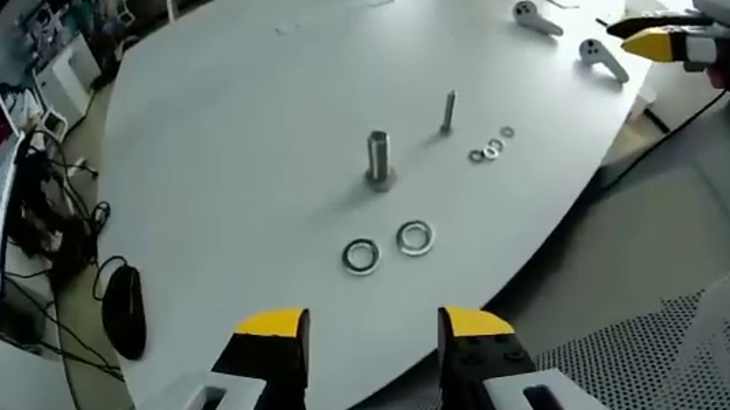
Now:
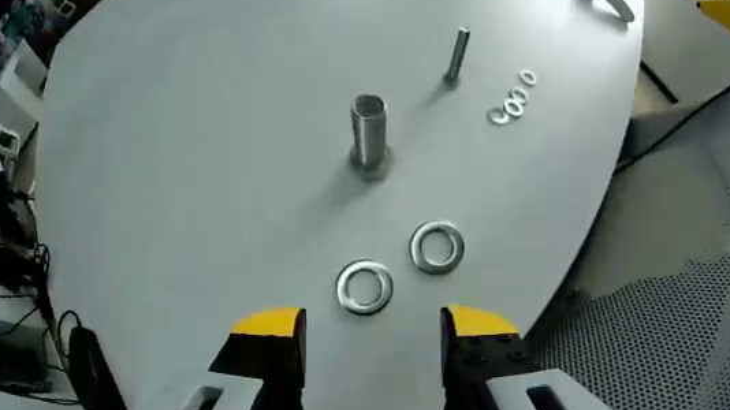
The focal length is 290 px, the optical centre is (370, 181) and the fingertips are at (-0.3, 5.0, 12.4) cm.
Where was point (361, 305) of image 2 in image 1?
[357, 269]
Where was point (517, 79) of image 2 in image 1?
[498, 131]
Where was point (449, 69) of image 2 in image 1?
[443, 121]
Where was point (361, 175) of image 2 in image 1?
[371, 186]
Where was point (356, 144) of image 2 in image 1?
[370, 164]
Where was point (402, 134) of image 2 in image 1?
[405, 161]
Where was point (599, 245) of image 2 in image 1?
[553, 257]
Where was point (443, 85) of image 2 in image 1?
[440, 133]
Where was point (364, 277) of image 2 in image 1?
[361, 251]
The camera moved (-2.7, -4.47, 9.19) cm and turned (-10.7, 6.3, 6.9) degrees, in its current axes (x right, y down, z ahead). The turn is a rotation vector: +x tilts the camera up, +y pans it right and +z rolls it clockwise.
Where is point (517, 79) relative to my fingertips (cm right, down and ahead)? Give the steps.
Match in image 1: (498, 131)
Lens distortion: too large to triangulate
Estimated depth ≈ 24.2 cm
Right of the camera ≈ 14.2 cm
Down from the camera ≈ -9.8 cm
Offset = (right, down, depth) - fingertips = (14.2, -9.8, 24.2) - (-0.3, 5.0, 12.4) = (14.5, -14.8, 11.8) cm
Between the fingers? no
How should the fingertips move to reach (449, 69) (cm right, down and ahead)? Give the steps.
Match in image 1: (443, 121)
Lens distortion: small
Without the rotation = (443, 121) rotated by (10.7, -6.3, -6.9) degrees = (402, 57)
Shift in x = 402 - 449 = -47 px
Pixels from centre = 402 - 370 = 32 px
Depth = (focal length × move right - pixels from centre × move ahead) / shift = (290 × (-2.7) - 32 × 9.19) / (-47) = (-783 - 294.08) / (-47) = -1077.08 / (-47) = 22.9 cm
Right of the camera ≈ 6.8 cm
Down from the camera ≈ -9.7 cm
Offset = (right, down, depth) - fingertips = (6.8, -9.7, 22.9) - (-0.3, 5.0, 12.4) = (7.1, -14.7, 10.5) cm
Between the fingers? no
